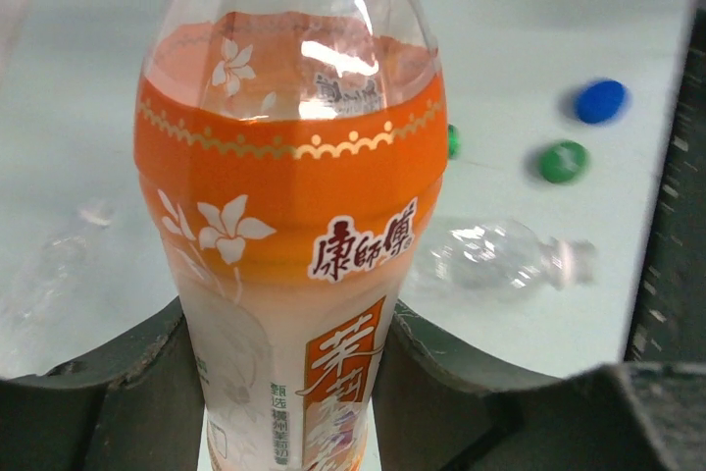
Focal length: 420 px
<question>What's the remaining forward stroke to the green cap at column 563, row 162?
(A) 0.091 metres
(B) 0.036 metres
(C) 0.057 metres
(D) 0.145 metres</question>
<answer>D</answer>
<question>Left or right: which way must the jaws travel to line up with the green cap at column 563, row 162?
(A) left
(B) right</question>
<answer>B</answer>
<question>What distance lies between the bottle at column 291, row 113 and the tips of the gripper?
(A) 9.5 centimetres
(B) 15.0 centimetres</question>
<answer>A</answer>
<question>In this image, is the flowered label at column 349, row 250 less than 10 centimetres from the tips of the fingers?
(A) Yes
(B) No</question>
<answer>A</answer>
